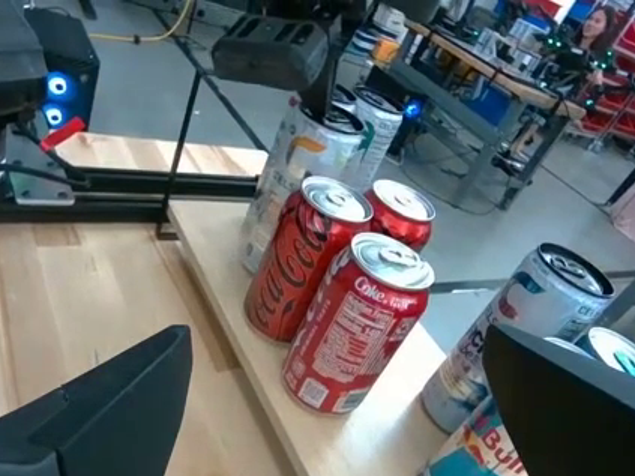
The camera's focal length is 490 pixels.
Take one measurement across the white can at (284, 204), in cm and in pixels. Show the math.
Actual span ≈ 15.8 cm
Edge pixels: (252, 270), (334, 106)
Apparent span = √((334 − 252)² + (270 − 106)²) = 183 px
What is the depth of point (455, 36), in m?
3.217
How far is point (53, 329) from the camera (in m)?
0.376
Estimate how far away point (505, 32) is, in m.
3.158
